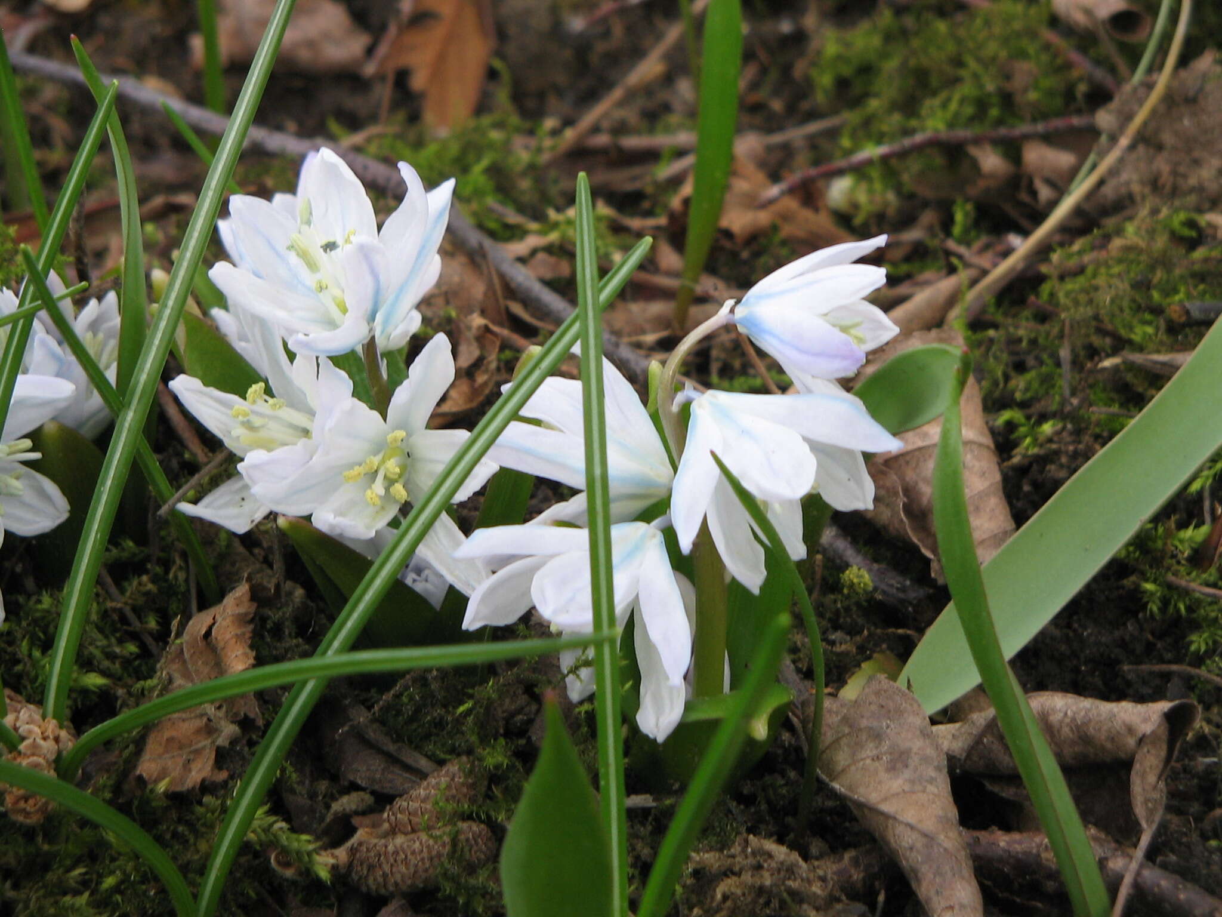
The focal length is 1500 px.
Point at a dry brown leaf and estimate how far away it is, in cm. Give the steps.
Location: (1085, 745)
Opposite edges: (934, 732), (1178, 747)
Apparent span = √((1178 - 934)² + (747 - 732)²) = 244 px
Physical span ≈ 2.8 cm
Depth = focal length · physical span / apparent span = 1500 · 2.8 / 244 = 17.2 cm
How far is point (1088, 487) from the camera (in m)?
0.169
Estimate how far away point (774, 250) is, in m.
0.280
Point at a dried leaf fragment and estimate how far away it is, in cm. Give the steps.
Location: (918, 468)
Opposite edges: (910, 334), (940, 574)
Apparent span = √((940 - 910)² + (574 - 334)²) = 242 px
Physical span ≈ 3.3 cm
Depth = focal length · physical span / apparent span = 1500 · 3.3 / 242 = 20.5 cm
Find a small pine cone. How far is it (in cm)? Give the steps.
Location: (412, 857)
Opposite edges: (347, 871), (495, 840)
Apparent span = √((495 - 347)² + (871 - 840)²) = 151 px
Physical span ≈ 1.7 cm
Depth = focal length · physical span / apparent span = 1500 · 1.7 / 151 = 16.9 cm
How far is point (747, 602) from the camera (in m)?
0.166
